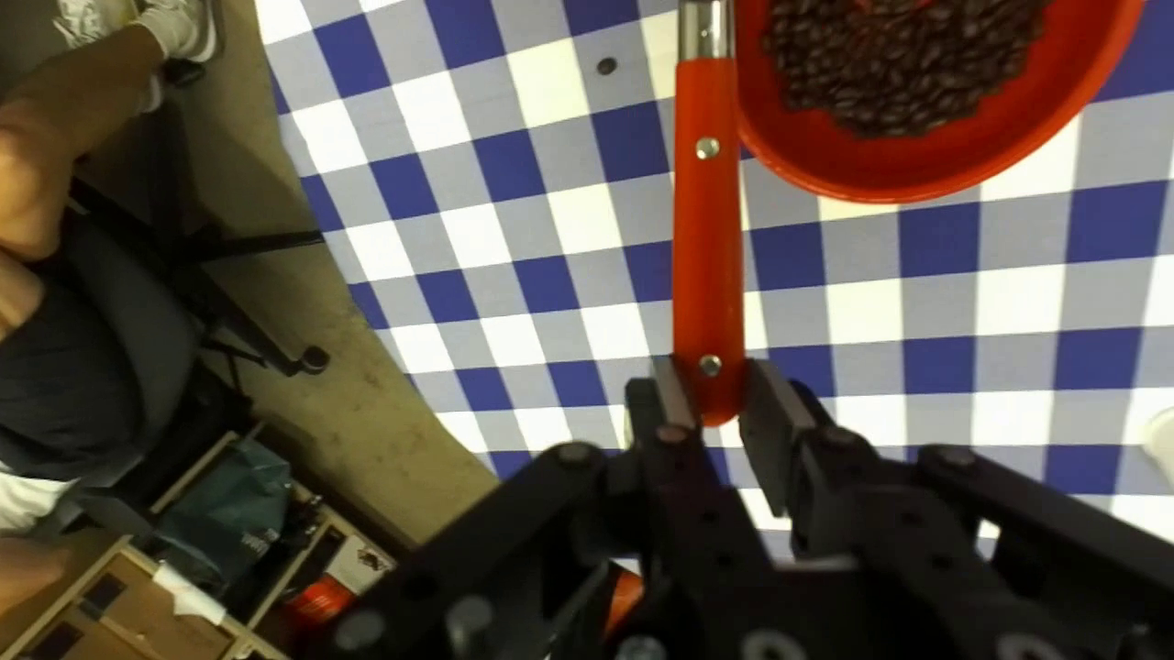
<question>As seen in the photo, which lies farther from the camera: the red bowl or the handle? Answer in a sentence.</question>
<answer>Given the red bowl and the handle, the farther one from the lens is the red bowl.</answer>
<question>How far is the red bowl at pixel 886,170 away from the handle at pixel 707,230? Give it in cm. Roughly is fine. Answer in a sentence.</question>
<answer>The straight-line distance between the red bowl at pixel 886,170 and the handle at pixel 707,230 is 22 centimetres.</answer>
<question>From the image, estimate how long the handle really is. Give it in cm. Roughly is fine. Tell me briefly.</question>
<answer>The maximum extent of the handle is roughly 9 centimetres.</answer>
